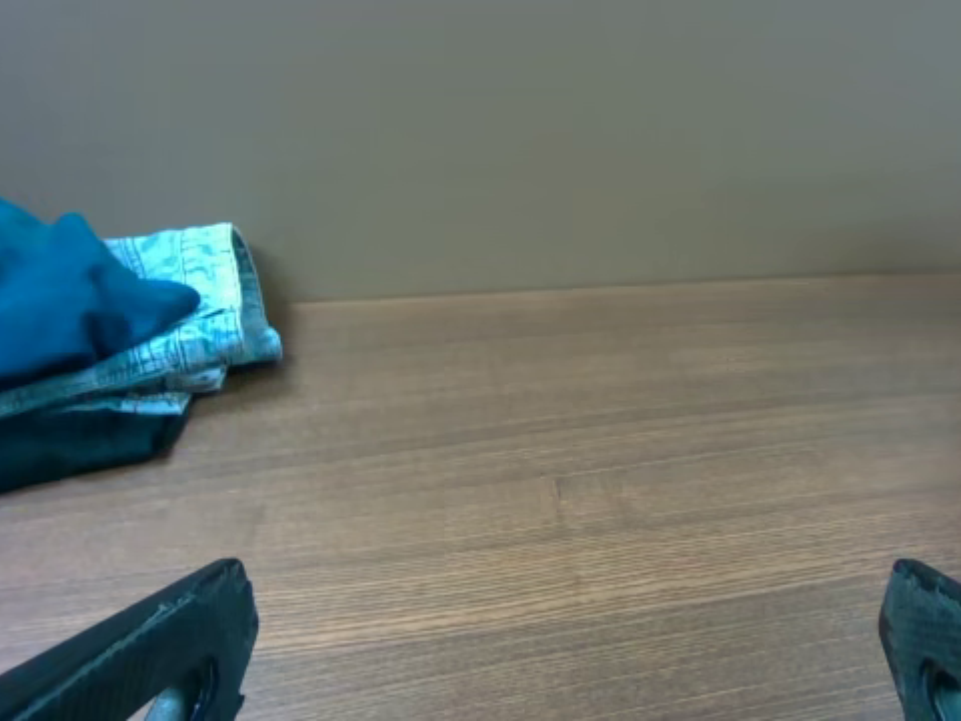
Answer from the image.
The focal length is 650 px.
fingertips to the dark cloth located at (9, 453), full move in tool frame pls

Left: 315 mm; down: 131 mm; forward: 227 mm.

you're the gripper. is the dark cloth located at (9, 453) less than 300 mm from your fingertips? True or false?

False.

